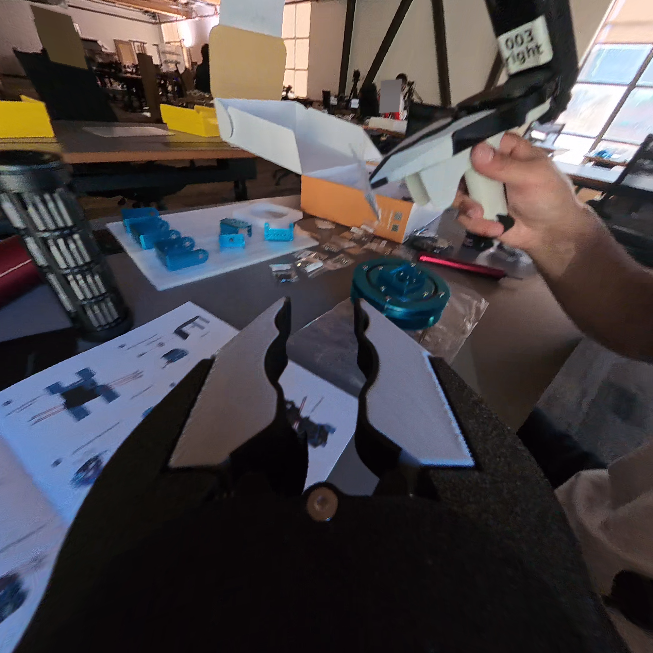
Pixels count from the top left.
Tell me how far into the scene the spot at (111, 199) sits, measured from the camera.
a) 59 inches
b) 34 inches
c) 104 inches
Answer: c) 104 inches
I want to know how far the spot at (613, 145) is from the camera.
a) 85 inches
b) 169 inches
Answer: b) 169 inches
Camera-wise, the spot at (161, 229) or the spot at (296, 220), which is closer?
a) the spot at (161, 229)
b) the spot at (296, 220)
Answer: a) the spot at (161, 229)
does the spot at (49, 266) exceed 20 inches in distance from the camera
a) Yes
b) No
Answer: b) No
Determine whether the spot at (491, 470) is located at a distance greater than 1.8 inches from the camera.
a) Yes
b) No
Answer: a) Yes
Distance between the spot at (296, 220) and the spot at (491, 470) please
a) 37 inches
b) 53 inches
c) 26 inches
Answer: c) 26 inches
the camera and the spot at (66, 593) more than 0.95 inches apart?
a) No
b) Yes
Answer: b) Yes
